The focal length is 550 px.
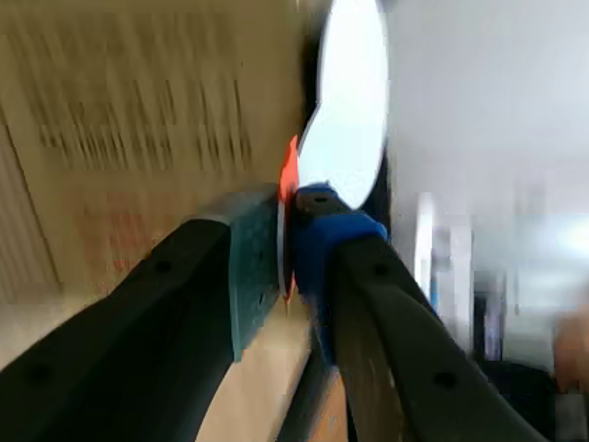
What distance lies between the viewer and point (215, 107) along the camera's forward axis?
151 mm

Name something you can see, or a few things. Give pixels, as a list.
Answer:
- white spoon (348, 87)

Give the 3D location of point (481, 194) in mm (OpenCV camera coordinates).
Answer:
(868, -124, 2480)

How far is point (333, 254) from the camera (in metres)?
0.101

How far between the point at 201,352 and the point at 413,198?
2591mm

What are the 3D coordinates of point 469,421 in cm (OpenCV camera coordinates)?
(1.9, 2.2, 6.1)

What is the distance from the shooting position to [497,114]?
6.055ft

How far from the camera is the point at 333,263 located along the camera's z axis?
0.102 m

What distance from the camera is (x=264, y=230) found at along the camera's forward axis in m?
0.115

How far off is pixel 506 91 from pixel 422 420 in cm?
182.6

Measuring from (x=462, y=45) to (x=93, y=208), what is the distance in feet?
5.041

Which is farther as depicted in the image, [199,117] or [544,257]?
[544,257]

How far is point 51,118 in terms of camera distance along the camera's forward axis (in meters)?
0.173

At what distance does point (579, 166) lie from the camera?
209.6 cm

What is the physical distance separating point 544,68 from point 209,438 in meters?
1.551

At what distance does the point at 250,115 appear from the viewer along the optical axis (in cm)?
14.8

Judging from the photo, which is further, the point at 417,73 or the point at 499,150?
the point at 499,150

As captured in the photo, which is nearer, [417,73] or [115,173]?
[115,173]
